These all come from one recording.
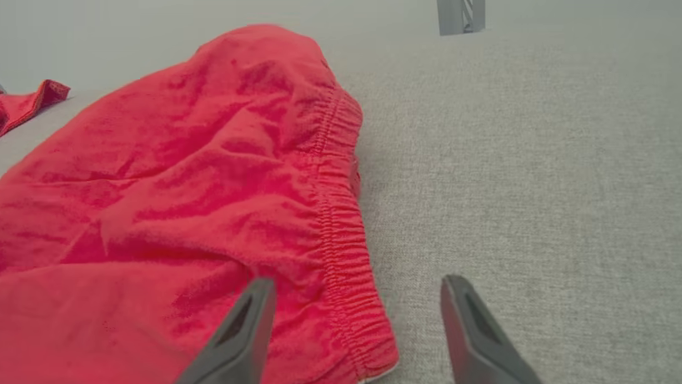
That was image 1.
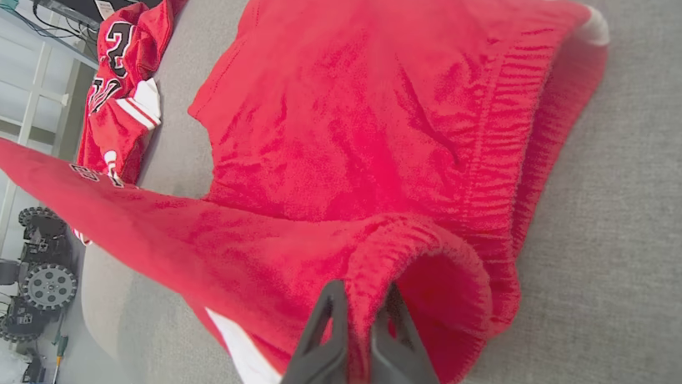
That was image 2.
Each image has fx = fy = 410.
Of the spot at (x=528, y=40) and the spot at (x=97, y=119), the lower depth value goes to the spot at (x=528, y=40).
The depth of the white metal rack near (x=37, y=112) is 2.114 m.
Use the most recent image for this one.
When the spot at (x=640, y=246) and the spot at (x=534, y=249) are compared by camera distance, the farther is the spot at (x=534, y=249).
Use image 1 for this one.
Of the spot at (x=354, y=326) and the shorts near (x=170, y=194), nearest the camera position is the spot at (x=354, y=326).
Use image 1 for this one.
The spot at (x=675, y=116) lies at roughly 0.210 m from the camera.
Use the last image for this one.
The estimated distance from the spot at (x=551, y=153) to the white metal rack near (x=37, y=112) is 2.562 m.
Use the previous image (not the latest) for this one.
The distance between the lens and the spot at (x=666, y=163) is 0.186 m.
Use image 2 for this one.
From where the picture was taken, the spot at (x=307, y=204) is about 0.198 m away.
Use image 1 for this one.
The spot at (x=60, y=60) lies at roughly 0.846 m from the camera.
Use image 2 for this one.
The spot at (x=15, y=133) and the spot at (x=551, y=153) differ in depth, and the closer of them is the spot at (x=551, y=153).
